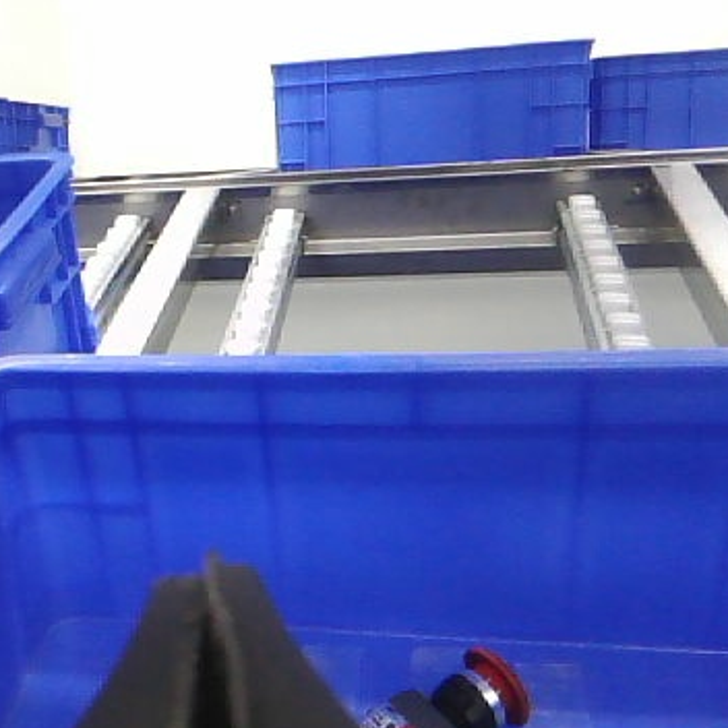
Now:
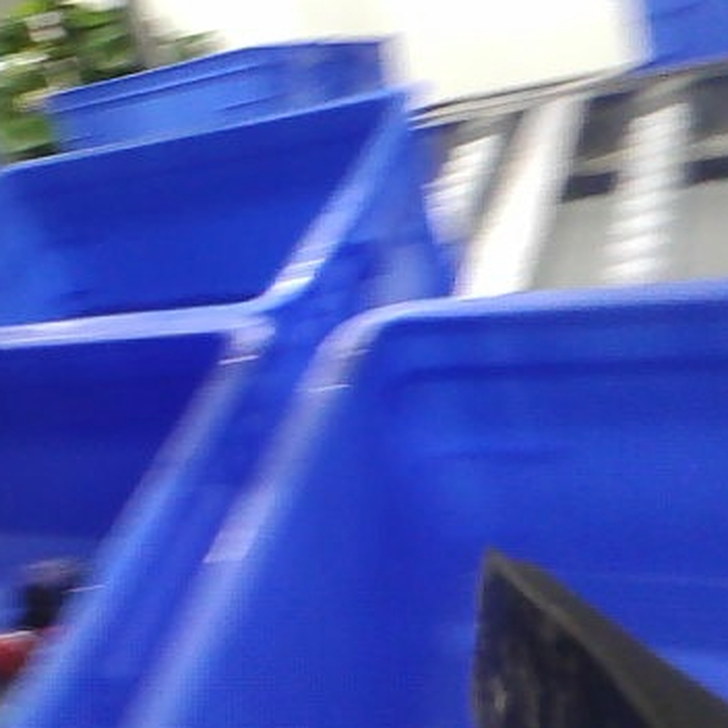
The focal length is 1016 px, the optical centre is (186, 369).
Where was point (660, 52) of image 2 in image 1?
[287, 158]
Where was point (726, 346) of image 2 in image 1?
[286, 415]
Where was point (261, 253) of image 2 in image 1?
out of view
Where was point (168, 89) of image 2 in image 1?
out of view
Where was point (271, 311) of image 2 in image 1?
out of view
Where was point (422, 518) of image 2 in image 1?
[20, 568]
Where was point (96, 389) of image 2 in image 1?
out of view
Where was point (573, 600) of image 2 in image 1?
on the gripper
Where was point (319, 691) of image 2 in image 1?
out of view
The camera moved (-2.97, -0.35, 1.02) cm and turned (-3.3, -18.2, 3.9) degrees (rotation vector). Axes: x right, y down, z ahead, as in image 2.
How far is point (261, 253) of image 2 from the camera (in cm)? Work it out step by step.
Same point in image 1: out of view, so can't triangulate
Estimated depth ~ 88.6 cm
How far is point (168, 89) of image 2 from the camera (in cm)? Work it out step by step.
Same point in image 1: out of view, so can't triangulate
Estimated depth ~ 168.2 cm
